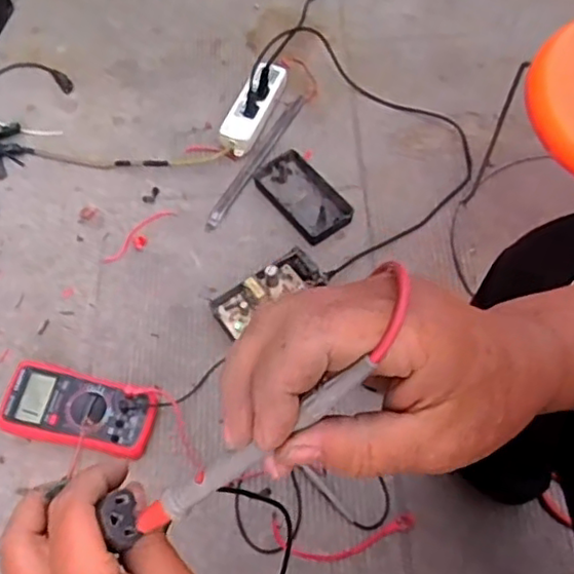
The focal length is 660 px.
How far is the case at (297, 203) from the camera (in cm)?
98.0
